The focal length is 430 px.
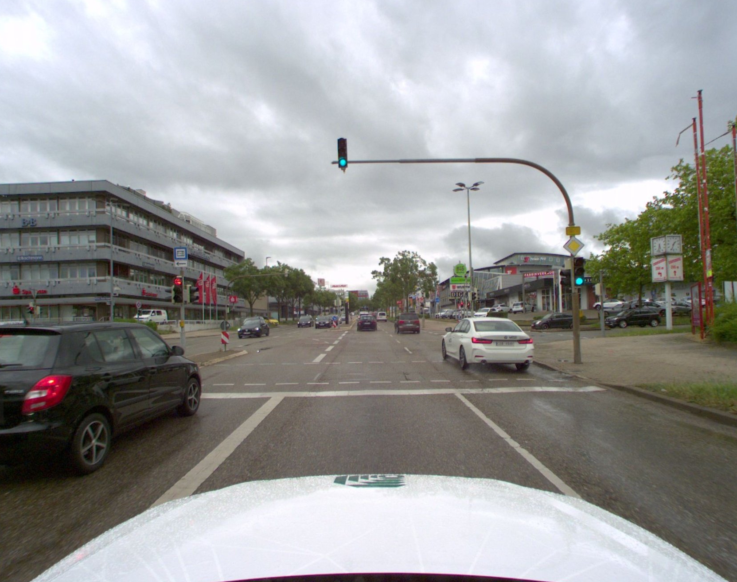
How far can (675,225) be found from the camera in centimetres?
2521

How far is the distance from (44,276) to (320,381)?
55340 mm

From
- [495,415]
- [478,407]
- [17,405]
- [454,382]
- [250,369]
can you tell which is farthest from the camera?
[250,369]

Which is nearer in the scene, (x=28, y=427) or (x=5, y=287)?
(x=28, y=427)

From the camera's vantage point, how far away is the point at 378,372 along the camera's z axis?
35.5 ft

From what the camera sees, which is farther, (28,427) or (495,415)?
(495,415)

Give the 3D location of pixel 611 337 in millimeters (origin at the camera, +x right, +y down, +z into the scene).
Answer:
(11074, 2129, 19704)

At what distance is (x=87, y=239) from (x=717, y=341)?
57.6 meters

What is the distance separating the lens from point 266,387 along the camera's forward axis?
8.72 m

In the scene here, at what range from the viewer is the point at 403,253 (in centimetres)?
5714

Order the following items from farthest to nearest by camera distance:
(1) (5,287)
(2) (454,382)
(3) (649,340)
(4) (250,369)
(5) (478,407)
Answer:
(1) (5,287) > (3) (649,340) > (4) (250,369) > (2) (454,382) > (5) (478,407)

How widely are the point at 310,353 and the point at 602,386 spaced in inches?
411

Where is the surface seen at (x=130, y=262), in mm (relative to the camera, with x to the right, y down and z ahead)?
(-29897, -3408, 53539)

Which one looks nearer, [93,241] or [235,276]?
[93,241]

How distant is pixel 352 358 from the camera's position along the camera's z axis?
1452cm

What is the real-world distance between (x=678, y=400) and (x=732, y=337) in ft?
30.3

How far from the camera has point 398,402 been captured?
23.6 ft

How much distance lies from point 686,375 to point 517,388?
9.83ft

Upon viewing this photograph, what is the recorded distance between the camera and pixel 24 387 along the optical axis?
12.3 ft

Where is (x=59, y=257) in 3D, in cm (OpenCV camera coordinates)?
(-3522, -369, 4865)

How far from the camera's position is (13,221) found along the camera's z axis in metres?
49.0

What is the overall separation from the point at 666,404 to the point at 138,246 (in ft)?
206

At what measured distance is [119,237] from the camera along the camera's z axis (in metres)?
53.8
